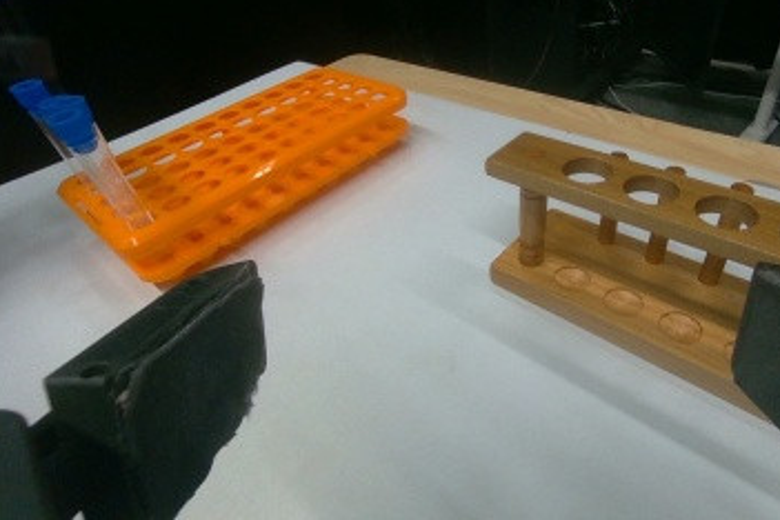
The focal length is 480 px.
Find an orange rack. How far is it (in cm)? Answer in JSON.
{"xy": [221, 174], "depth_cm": 32.7}
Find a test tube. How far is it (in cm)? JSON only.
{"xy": [70, 123], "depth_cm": 24.1}
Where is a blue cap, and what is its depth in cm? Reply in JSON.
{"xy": [27, 92], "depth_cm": 27.5}
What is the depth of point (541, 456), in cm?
20.9
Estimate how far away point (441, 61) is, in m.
1.653
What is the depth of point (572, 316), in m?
0.258
